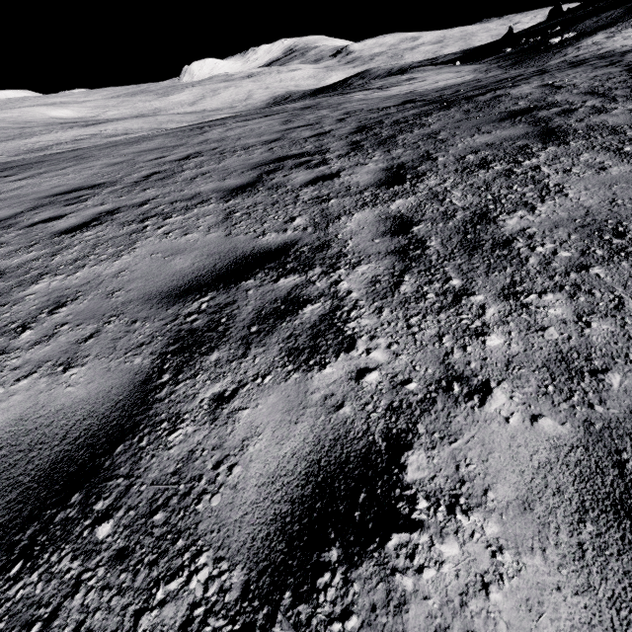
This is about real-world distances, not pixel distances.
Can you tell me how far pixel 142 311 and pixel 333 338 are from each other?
4.75 ft

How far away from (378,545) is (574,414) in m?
0.91

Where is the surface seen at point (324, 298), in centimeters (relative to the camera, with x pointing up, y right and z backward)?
(11, 6, -208)

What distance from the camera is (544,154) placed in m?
3.55

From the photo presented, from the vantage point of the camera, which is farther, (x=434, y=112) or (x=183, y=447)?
(x=434, y=112)

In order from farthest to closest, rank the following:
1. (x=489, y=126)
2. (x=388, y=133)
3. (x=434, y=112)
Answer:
1. (x=434, y=112)
2. (x=388, y=133)
3. (x=489, y=126)

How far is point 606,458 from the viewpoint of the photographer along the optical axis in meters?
1.10

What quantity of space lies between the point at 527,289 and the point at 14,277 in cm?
441

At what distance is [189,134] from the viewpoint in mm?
11289

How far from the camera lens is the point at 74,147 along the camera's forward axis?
1772 inches

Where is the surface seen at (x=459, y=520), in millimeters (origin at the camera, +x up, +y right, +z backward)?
(-661, 464, -1020)

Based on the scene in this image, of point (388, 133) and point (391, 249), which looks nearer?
point (391, 249)

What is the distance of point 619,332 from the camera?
1.51m

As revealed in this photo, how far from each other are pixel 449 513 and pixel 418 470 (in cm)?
16

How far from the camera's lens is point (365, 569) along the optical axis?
3.14ft

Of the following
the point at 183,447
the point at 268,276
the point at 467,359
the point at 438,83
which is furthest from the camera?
the point at 438,83

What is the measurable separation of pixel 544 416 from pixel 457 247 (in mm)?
1435

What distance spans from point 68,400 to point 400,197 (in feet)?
10.6

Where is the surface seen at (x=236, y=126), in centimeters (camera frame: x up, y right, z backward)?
(684, -288, -1144)

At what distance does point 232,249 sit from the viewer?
2895 mm

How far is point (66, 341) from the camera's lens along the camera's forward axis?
6.97 feet

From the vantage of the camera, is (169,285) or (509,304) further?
(169,285)

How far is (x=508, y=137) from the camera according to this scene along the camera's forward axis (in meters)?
4.34
